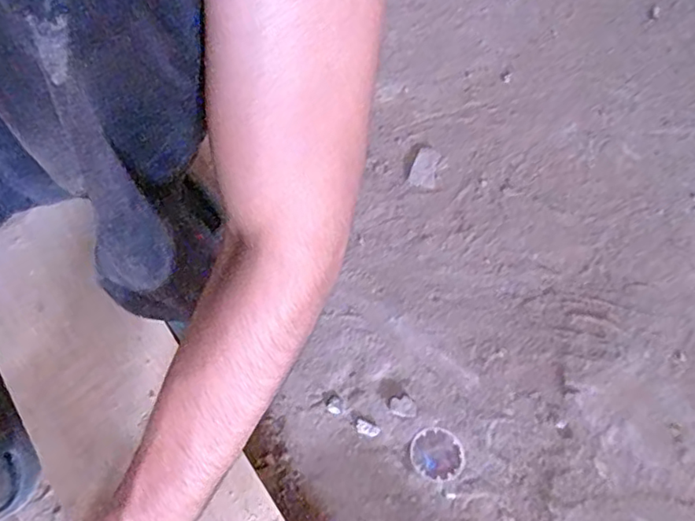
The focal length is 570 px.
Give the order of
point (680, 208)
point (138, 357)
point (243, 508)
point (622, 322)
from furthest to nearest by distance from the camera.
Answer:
point (680, 208) → point (622, 322) → point (138, 357) → point (243, 508)

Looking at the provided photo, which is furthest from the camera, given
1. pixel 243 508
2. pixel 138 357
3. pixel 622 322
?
pixel 622 322

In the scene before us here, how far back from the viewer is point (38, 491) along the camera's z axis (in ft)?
1.73

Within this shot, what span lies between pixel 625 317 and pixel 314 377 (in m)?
0.36

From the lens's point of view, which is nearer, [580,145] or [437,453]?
[437,453]

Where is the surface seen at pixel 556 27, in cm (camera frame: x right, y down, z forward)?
(32.6, -36.5, 92.2)

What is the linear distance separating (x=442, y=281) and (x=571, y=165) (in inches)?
9.07

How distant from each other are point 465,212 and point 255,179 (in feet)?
1.76

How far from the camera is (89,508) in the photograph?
42.7 centimetres

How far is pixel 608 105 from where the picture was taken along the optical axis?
82.4cm

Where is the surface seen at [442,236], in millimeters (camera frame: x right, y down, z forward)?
(118, -30, 724)

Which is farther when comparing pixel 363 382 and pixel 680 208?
pixel 680 208

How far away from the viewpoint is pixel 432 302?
26.85 inches

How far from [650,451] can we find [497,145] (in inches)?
16.02

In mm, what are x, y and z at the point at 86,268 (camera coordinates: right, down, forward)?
(-248, 8, 530)

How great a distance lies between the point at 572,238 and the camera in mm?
724

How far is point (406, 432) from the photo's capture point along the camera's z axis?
1.990 feet

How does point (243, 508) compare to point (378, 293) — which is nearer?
point (243, 508)

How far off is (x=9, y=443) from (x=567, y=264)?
0.63 meters

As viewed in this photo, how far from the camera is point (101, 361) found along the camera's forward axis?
493 millimetres

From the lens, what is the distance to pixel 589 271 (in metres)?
0.71

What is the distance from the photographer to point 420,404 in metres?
0.62

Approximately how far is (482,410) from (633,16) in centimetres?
68.3
